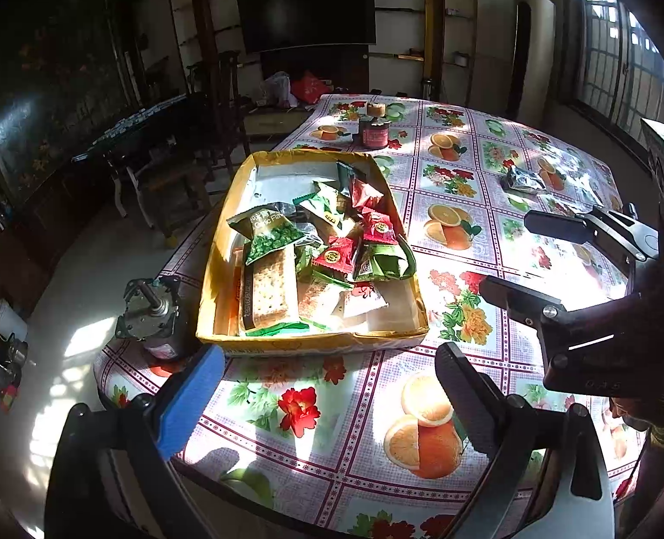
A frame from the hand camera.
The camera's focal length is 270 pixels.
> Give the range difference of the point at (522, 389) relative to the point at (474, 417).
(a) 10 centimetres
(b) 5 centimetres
(a) 10 centimetres
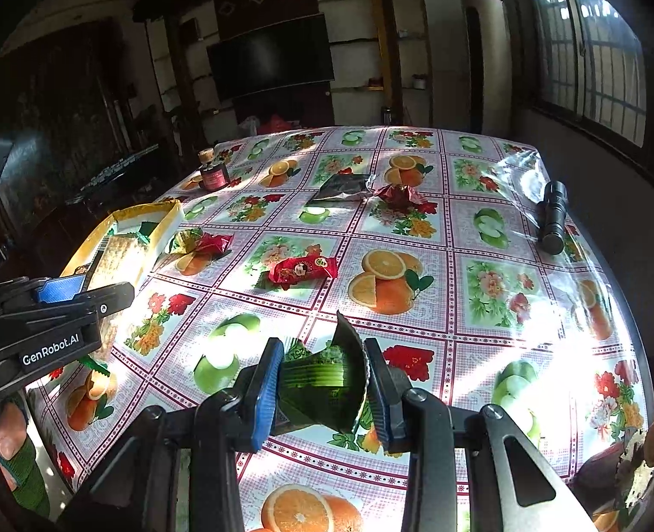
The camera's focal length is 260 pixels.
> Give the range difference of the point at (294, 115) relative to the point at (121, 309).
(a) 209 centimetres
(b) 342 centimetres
(a) 209 centimetres
